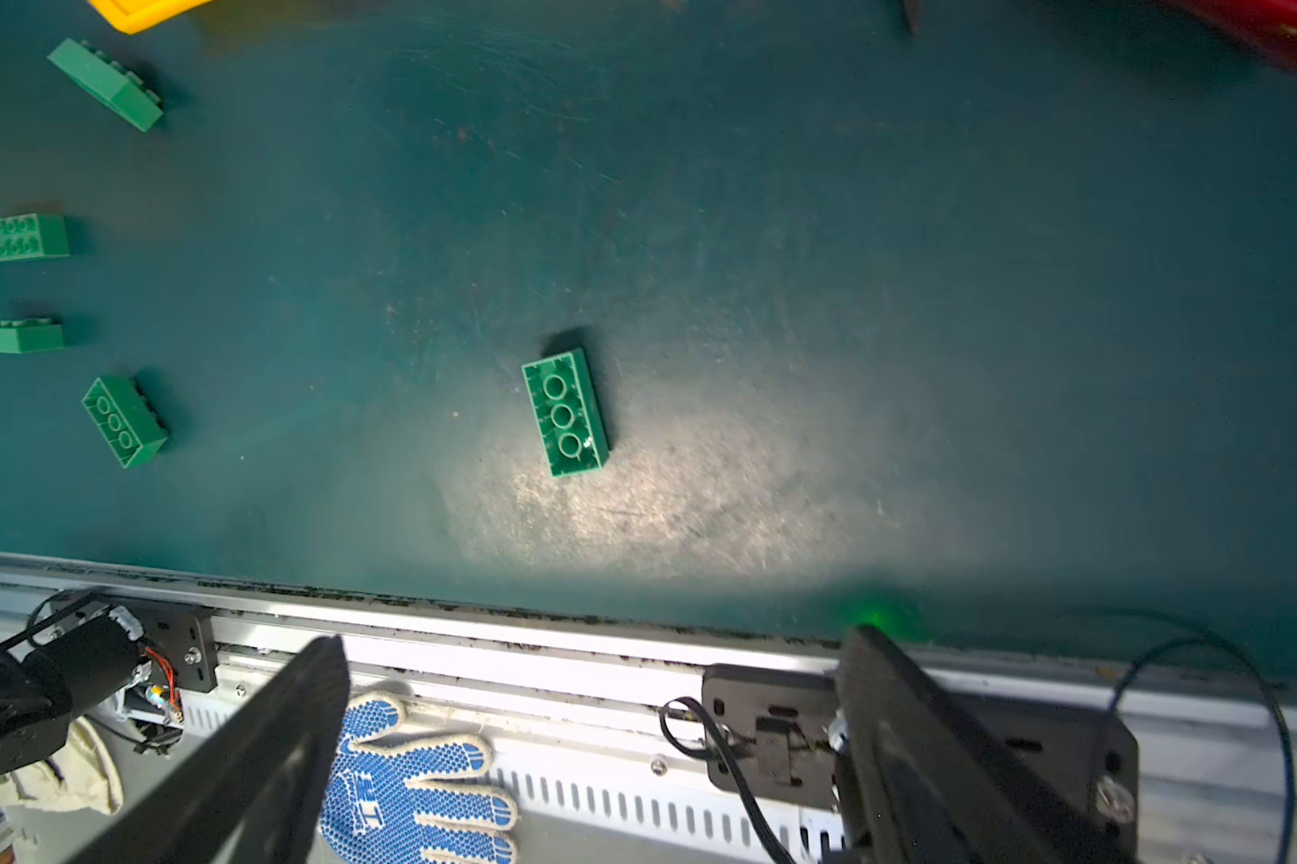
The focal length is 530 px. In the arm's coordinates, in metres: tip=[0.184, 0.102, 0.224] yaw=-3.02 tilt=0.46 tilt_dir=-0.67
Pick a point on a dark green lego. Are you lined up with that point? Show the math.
Dark green lego: pixel (557, 380)
Where the gripper would land: (695, 399)
Error right in the picture ≈ -0.075 m
Error up in the picture ≈ 0.009 m
Picture right, in the arm's axes = (cos(yaw), sin(yaw)) = (cos(-3.02), sin(-3.02)) = (-0.993, -0.121)
Picture up, in the arm's axes = (-sin(yaw), cos(yaw)) = (0.121, -0.993)
Move = error right · picture right + error up · picture up = -0.075 · (-0.993, -0.121) + 0.009 · (0.121, -0.993) = (0.076, 0.000) m
Goal = tip + move = (0.184, 0.102) + (0.076, 0.000) = (0.260, 0.102) m
Distance to move = √(0.076² + 0.000²) = 0.076 m
Lined up (within 0.02 m)? 0.076 ≥ 0.02, so no
